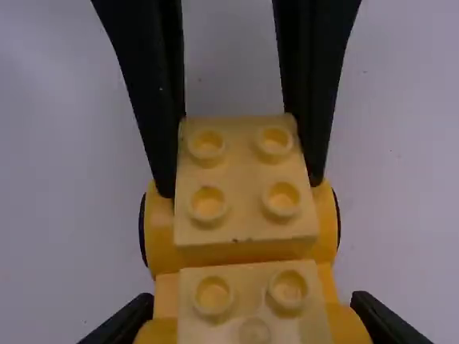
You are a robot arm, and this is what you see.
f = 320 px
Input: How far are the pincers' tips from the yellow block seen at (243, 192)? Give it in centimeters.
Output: Distance is 4.2 centimetres.
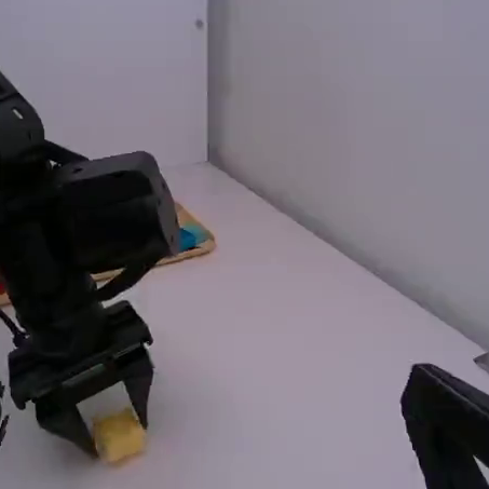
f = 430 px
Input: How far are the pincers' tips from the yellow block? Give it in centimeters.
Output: Distance is 29.1 centimetres.
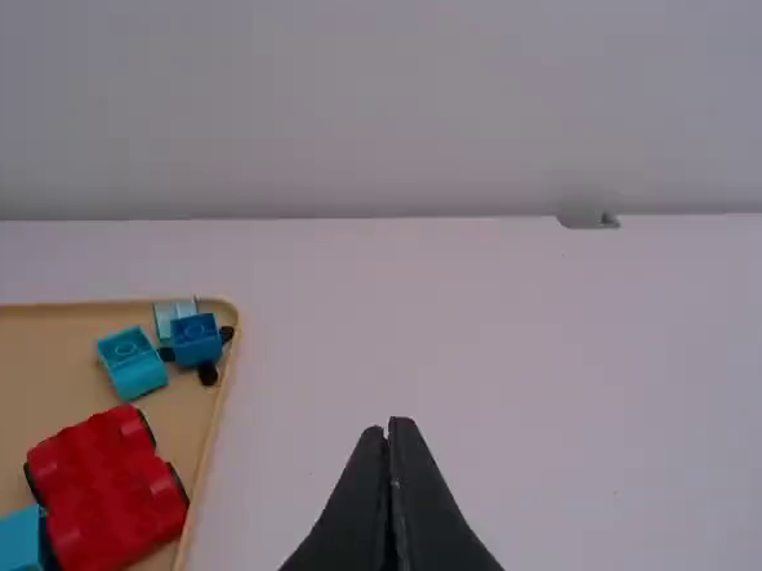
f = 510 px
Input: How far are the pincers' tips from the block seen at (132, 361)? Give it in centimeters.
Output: Distance is 30.2 centimetres.
